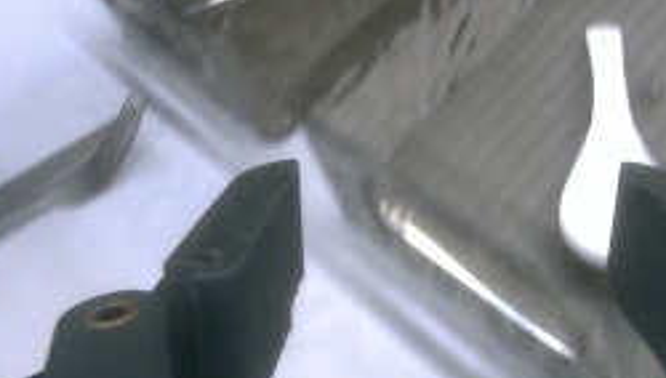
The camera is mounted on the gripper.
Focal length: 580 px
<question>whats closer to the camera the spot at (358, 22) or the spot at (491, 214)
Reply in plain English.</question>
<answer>The spot at (491, 214) is nearer.</answer>
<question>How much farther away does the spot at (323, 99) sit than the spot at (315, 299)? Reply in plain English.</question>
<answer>Estimated 1.9 in.</answer>
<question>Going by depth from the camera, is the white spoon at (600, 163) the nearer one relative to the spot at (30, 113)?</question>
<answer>Yes.</answer>
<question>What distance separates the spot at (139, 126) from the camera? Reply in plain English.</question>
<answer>It's roughly 12.2 in from the lens.</answer>
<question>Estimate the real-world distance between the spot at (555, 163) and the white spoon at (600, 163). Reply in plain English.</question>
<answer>I'd say 0.9 in.</answer>
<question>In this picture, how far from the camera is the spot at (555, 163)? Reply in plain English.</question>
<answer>Roughly 9.3 in.</answer>
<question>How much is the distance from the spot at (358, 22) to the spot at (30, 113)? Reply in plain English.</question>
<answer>~7.5 in</answer>
